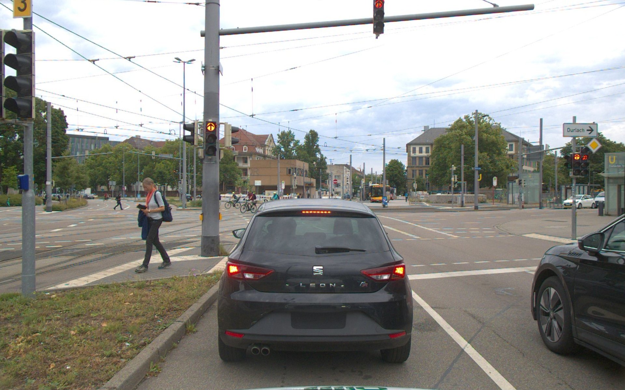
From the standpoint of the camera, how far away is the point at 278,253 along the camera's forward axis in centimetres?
428

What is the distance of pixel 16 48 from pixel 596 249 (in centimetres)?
698

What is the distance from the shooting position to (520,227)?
86.0 ft

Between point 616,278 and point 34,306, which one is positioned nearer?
point 616,278

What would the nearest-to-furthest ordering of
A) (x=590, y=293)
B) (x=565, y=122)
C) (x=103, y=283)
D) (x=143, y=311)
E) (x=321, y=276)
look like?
(x=321, y=276) → (x=590, y=293) → (x=143, y=311) → (x=103, y=283) → (x=565, y=122)

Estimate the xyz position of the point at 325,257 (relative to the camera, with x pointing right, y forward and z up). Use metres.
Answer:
(0.06, 4.21, -0.50)

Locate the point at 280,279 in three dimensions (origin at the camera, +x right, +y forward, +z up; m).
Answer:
(-0.29, 4.14, -0.66)

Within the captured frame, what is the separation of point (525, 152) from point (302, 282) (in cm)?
5397

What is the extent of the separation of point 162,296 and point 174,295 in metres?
0.24

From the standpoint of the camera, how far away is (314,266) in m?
4.16

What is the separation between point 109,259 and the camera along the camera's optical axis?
515 inches

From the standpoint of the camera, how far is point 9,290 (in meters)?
8.46

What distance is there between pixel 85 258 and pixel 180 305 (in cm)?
765

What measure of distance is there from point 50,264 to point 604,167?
122 feet

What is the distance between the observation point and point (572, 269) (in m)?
4.90

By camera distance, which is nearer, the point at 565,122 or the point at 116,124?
the point at 565,122

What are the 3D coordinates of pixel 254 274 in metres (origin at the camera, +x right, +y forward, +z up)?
(-0.51, 4.23, -0.63)

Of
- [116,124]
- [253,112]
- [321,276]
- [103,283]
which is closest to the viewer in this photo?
[321,276]

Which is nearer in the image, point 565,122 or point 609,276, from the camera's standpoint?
point 609,276

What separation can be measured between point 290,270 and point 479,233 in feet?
65.2

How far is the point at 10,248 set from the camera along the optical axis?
16075 millimetres

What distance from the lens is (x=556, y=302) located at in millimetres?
5307

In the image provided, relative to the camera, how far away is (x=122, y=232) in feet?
75.6
